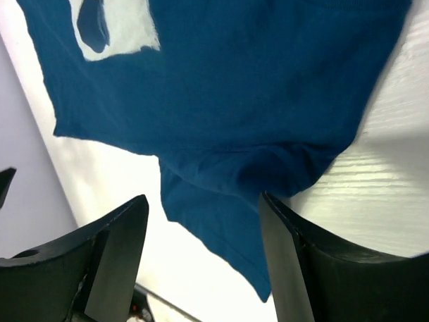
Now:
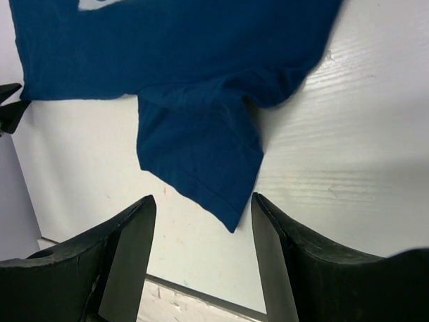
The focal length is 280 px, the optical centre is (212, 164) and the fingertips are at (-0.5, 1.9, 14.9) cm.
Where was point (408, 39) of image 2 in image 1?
out of view
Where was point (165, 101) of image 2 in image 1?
[181, 172]
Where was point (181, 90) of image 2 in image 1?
[196, 164]
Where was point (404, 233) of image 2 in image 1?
out of view
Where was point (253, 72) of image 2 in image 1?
[272, 151]
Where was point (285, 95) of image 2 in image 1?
[312, 179]
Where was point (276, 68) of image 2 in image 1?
[299, 148]
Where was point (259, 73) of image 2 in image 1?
[279, 154]
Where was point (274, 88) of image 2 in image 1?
[297, 171]
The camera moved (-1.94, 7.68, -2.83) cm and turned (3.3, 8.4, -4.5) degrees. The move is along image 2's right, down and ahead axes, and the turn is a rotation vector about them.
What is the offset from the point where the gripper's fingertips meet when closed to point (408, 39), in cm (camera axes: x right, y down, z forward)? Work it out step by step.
In image 1: out of view, so can't triangulate
Estimated depth ≈ 16.5 cm
Right of the camera ≈ 11.7 cm
Down from the camera ≈ -7.5 cm
From the fingertips = (right, down, depth) - fingertips = (11.7, -7.5, 16.5) - (-0.5, 1.9, 14.9) = (12.2, -9.4, 1.6) cm
If I closed now, would that point be between the fingertips? no
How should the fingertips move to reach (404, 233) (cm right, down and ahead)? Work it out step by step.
In image 1: out of view, so can't triangulate
Estimated depth ≈ 19.1 cm
Right of the camera ≈ 13.3 cm
Down from the camera ≈ 4.8 cm
From the fingertips = (right, down, depth) - fingertips = (13.3, 4.8, 19.1) - (-0.5, 1.9, 14.9) = (13.8, 2.9, 4.2) cm
If I closed now, would that point be between the fingertips? no
